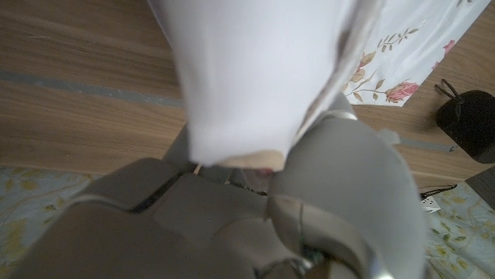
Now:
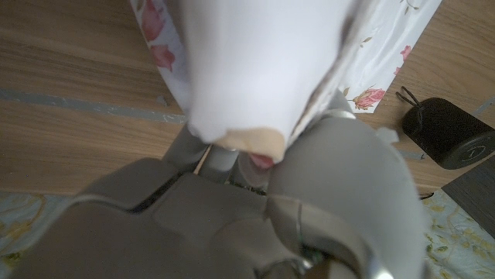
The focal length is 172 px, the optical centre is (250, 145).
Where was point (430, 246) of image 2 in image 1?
[447, 235]
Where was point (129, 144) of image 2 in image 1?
[171, 132]
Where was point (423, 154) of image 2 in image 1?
[453, 147]
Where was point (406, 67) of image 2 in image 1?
[449, 60]
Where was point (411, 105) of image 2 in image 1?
[449, 98]
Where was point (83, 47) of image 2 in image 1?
[143, 44]
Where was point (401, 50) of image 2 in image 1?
[445, 45]
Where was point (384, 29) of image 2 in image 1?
[433, 22]
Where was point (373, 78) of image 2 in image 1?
[409, 72]
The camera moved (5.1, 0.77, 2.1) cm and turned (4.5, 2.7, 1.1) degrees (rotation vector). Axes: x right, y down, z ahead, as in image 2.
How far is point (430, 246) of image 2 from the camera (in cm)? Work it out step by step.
Same point in image 1: (447, 235)
Lens distortion: small, but non-square pixels can throw off triangulation
Depth ≈ 57.1 cm
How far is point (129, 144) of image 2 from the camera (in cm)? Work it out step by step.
Same point in image 1: (171, 132)
Lens distortion: small
Corrected for the turn = (171, 132) rotated by (-4.5, -2.7, -1.1) degrees = (161, 147)
Disparity in x = 161 - 129 = 32 px
Pixels from centre = 161 - 250 = -89 px
Depth = (focal length · move right - pixels from centre · move ahead) / disparity = (172 · 5.1 - (-89) · 2.1) / 32 = (877.2 - (-186.9)) / 32 = 1064.1 / 32 = 33.3 cm
